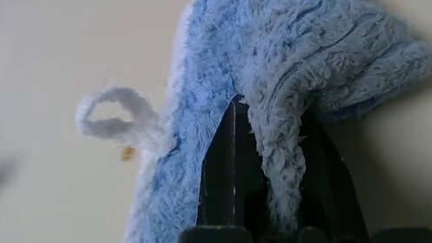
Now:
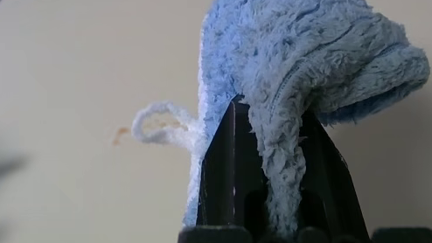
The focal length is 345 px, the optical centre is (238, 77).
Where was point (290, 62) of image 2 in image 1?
moved
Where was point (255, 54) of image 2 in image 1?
moved
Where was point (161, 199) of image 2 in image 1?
hidden
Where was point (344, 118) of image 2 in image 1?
on the gripper
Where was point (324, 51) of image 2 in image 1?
moved
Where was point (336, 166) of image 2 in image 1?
on the gripper
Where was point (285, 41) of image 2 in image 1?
moved
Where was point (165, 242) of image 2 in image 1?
out of view
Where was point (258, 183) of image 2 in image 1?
on the gripper
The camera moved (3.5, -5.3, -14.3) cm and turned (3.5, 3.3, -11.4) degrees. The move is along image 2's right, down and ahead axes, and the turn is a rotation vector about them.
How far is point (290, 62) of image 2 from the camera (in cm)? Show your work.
Match in image 1: it moved, so can't triangulate
Estimated depth ≈ 9.8 cm
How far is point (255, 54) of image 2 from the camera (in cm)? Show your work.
Match in image 1: it moved, so can't triangulate
Estimated depth ≈ 11.1 cm
